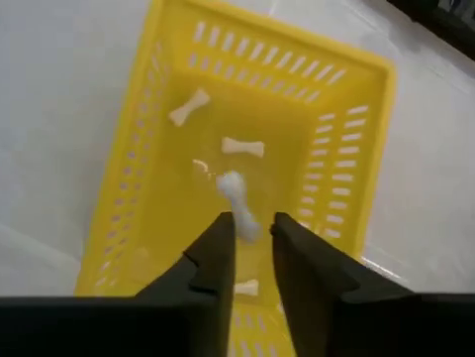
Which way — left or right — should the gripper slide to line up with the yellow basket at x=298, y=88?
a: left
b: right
b
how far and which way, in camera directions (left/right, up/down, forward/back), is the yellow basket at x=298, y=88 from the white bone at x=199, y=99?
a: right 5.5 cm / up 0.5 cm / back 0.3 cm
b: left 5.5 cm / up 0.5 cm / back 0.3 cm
a
